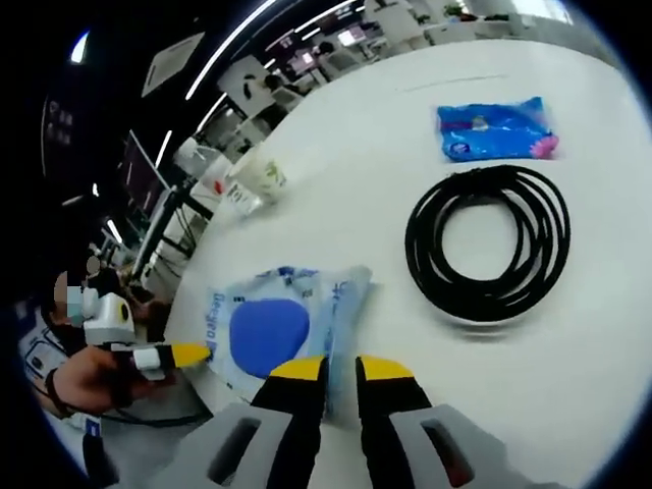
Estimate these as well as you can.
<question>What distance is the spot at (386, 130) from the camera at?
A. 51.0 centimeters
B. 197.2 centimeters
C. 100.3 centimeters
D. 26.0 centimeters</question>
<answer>D. 26.0 centimeters</answer>
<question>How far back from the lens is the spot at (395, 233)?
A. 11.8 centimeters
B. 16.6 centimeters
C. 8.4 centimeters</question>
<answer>B. 16.6 centimeters</answer>
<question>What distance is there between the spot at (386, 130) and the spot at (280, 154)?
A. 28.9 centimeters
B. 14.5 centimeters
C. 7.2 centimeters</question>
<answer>A. 28.9 centimeters</answer>
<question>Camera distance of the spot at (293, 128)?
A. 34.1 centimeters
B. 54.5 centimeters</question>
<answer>B. 54.5 centimeters</answer>
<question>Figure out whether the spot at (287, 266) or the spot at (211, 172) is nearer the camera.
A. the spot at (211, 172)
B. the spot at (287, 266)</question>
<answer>B. the spot at (287, 266)</answer>
